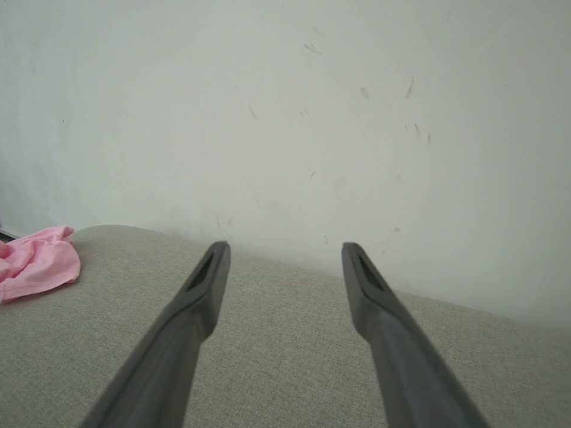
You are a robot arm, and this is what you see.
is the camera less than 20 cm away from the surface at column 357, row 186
no

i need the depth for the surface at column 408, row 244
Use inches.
~18.8 in

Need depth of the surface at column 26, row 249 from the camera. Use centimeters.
~44.4 cm

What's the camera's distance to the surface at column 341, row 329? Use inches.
~13.7 in

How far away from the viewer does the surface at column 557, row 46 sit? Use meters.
~0.308 m

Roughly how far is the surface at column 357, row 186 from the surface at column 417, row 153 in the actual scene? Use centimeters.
~10.4 cm

